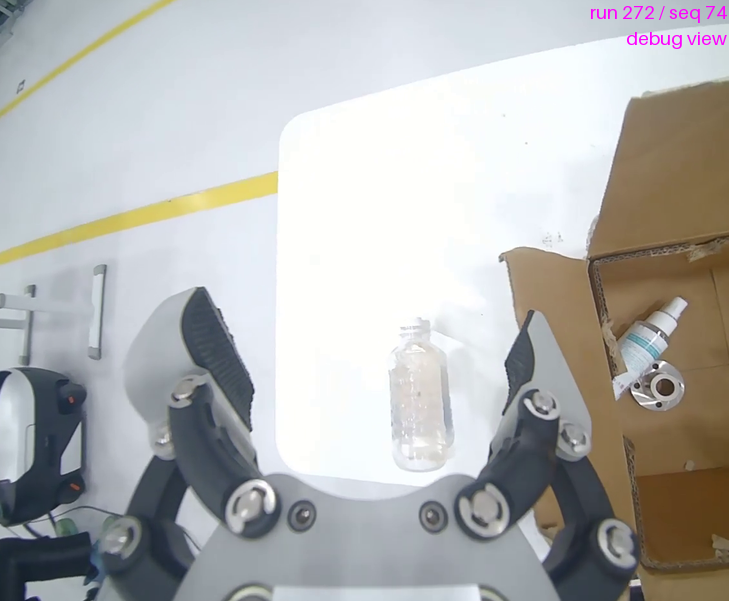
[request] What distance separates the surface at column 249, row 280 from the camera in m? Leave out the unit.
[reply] 1.21
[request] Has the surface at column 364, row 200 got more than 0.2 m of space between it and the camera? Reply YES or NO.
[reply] YES
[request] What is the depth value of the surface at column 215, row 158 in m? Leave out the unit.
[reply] 1.36
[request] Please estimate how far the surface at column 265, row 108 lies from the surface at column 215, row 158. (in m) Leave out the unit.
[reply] 0.31
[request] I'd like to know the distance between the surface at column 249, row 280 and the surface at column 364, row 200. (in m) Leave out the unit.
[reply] 0.88
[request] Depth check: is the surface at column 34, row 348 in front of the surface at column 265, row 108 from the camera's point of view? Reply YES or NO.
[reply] NO
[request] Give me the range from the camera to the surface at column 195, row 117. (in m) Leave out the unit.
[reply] 1.45
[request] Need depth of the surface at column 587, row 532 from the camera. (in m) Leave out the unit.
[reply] 0.07
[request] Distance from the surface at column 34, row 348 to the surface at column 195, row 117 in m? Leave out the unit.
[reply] 1.56
